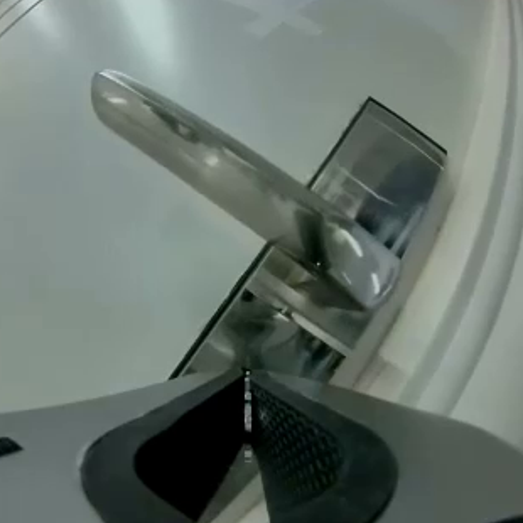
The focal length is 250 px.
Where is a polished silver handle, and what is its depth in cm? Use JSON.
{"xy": [351, 267], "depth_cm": 7.1}
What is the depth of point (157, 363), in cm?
12.6
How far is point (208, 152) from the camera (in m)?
0.08
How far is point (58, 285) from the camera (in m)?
0.13
